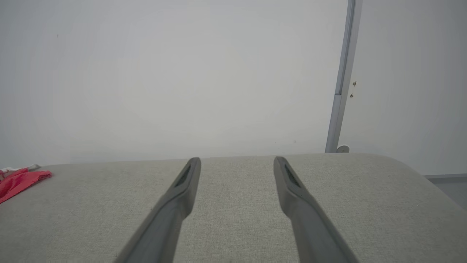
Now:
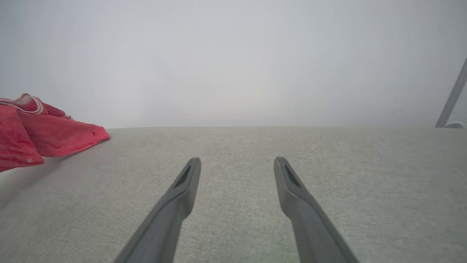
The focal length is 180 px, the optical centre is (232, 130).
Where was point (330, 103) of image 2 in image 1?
[249, 136]
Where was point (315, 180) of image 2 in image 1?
[217, 196]
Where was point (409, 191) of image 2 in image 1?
[269, 198]
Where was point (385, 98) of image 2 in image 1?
[286, 131]
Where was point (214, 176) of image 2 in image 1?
[149, 201]
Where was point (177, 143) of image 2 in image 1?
[121, 176]
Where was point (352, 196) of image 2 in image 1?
[235, 205]
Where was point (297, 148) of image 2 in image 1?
[212, 175]
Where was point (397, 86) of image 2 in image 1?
[292, 123]
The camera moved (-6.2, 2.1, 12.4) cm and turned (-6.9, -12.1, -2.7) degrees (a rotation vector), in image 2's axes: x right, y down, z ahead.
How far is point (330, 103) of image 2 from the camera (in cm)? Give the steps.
In image 1: (249, 136)
Lens distortion: small
With the camera's turn undone = (249, 136) rotated by (6.9, 12.1, 2.7) degrees = (289, 116)
Disparity in x = 289 - 330 = -41 px
Pixels from centre = 289 - 232 = 57 px
Depth = (focal length · move right - pixels from centre · move ahead) / disparity = (180 · (-6.2) - 57 · 12.4) / (-41) = (-1116 - 706.8) / (-41) = -1822.8 / (-41) = 44.5 cm
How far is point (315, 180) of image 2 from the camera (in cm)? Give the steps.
In image 1: (217, 196)
Lens distortion: small
With the camera's turn undone = (217, 196) rotated by (6.9, 12.1, 2.7) degrees = (253, 173)
Disparity in x = 253 - 315 = -62 px
Pixels from centre = 253 - 232 = 21 px
Depth = (focal length · move right - pixels from centre · move ahead) / disparity = (180 · (-6.2) - 21 · 12.4) / (-62) = (-1116 - 260.4) / (-62) = -1376.4 / (-62) = 22.2 cm
